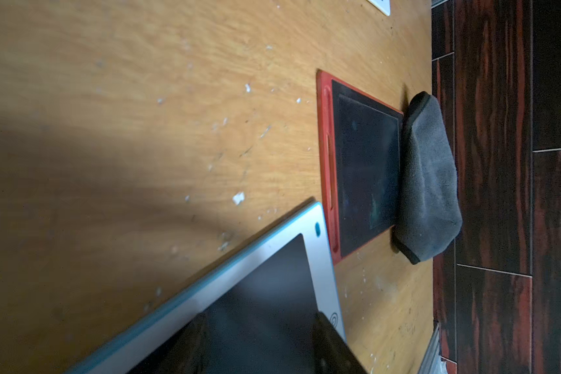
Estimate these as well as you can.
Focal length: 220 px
Relative to the jaws and in their own frame, the white-framed tablet at (279, 248) is 15 mm to the right, 5 mm up and 40 mm forward.
The distance between the lens and the cloth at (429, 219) is 289 mm.
With respect to the fingers, the cloth is located on the right.
